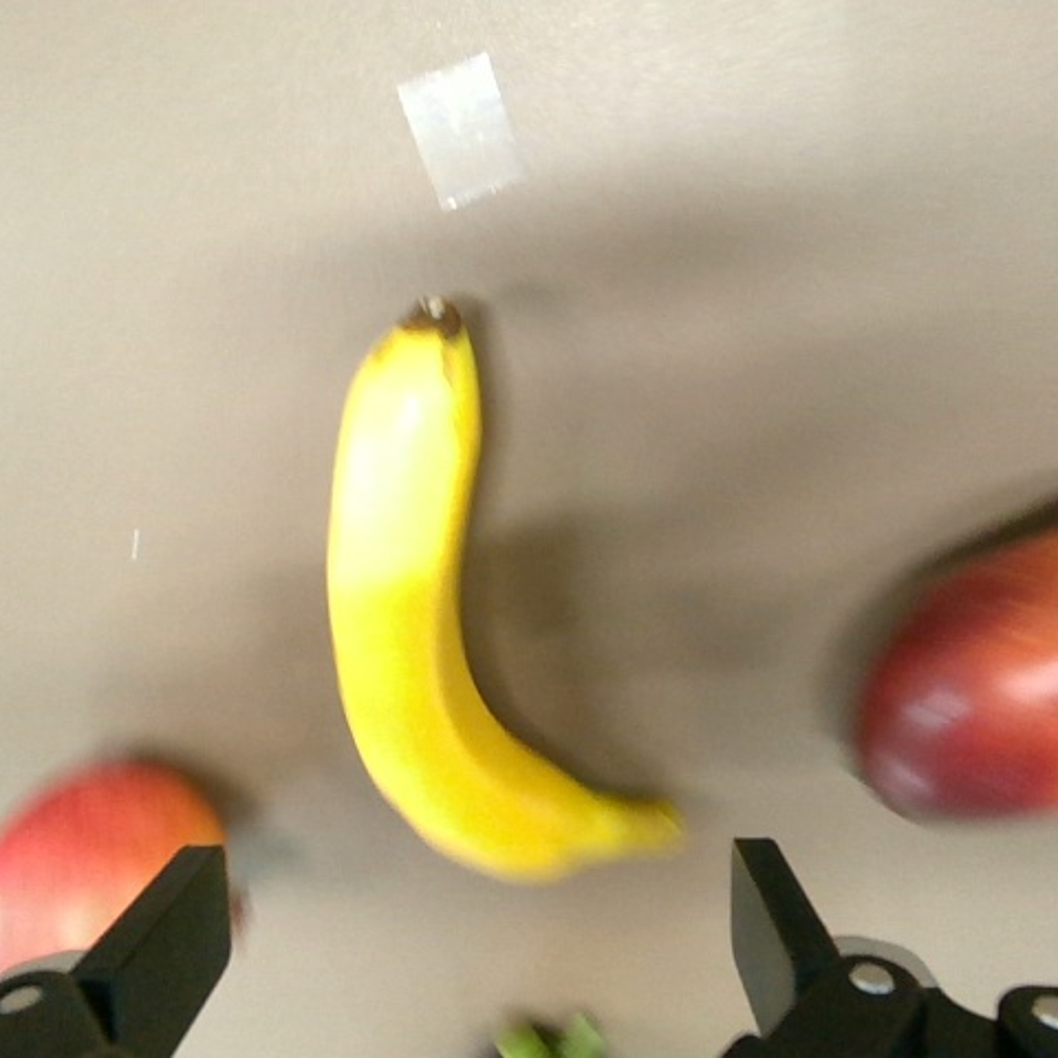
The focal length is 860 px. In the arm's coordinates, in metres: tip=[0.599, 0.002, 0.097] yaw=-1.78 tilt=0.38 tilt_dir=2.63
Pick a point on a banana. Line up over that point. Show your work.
Banana: pixel (411, 616)
Spot straight below the gripper: (542, 592)
Offset right in the image ≈ -0.030 m
Offset up in the image ≈ 0.013 m, ignoring height (the point only appears below the landing spot because of the viewpoint)
Image right, in the arm's axes = (cos(yaw), sin(yaw)) = (cos(-1.78), sin(-1.78)) = (-0.208, -0.978)
Image up, in the arm's axes = (-sin(yaw), cos(yaw)) = (0.978, -0.208)
Move = offset right × image right + offset up × image up = -0.030 × (-0.208, -0.978) + 0.013 × (0.978, -0.208) = (0.019, 0.027) m
New position = tip + move = (0.599, 0.002) + (0.019, 0.027) = (0.618, 0.029) m
Distance to move = √(0.019² + 0.027²) = 0.033 m
Lined up before moving (within 0.02 m)? 0.033 ≥ 0.02, so no
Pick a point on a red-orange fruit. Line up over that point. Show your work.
Red-orange fruit: pixel (89, 858)
Spot straight below the gripper: (542, 592)
Offset right in the image ≈ -0.140 m
Offset up in the image ≈ -0.076 m
Image right, in the arm's axes = (cos(yaw), sin(yaw)) = (cos(-1.78), sin(-1.78)) = (-0.208, -0.978)
Image up, in the arm's axes = (-sin(yaw), cos(yaw)) = (0.978, -0.208)
Move = offset right × image right + offset up × image up = -0.140 × (-0.208, -0.978) + (-0.076) × (0.978, -0.208) = (-0.045, 0.153) m
New position = tip + move = (0.599, 0.002) + (-0.045, 0.153) = (0.554, 0.155) m
Distance to move = √((-0.045)² + 0.153²) = 0.159 m
Lined up before moving (within 0.02 m)? 0.159 ≥ 0.02, so no
